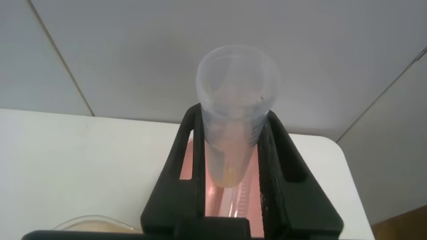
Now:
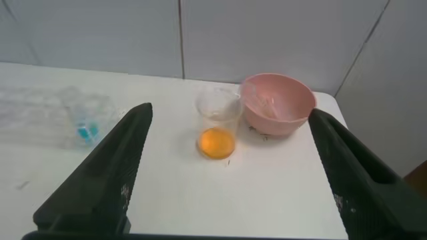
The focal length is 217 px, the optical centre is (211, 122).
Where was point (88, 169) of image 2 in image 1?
on the gripper
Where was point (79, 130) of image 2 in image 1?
out of view
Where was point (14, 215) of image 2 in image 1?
out of view
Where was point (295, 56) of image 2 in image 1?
[282, 86]
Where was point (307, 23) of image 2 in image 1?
[308, 30]
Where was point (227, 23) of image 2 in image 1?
[145, 28]
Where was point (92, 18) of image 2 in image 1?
out of view
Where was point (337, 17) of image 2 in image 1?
[372, 19]
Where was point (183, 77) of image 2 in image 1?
[92, 114]
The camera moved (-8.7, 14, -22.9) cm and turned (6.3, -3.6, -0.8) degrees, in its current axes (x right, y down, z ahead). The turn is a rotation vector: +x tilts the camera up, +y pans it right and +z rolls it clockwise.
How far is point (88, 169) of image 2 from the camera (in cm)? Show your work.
Same point in image 1: it moves with the camera, so can't triangulate
Depth: about 7.9 cm
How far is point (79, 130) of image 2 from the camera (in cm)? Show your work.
Same point in image 1: out of view, so can't triangulate
Depth: about 37.5 cm
